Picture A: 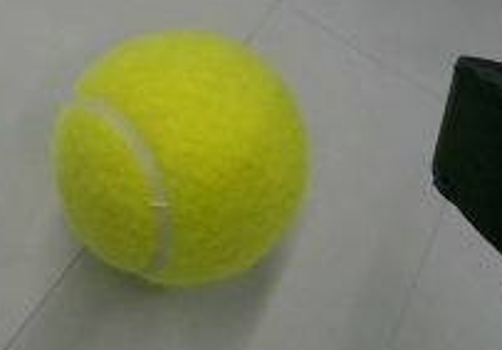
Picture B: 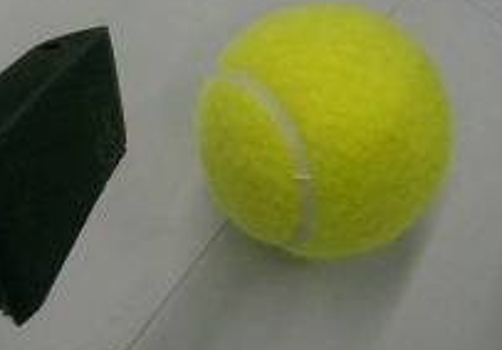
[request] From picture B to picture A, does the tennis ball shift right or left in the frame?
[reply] left
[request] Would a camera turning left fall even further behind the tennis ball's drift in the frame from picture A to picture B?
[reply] yes
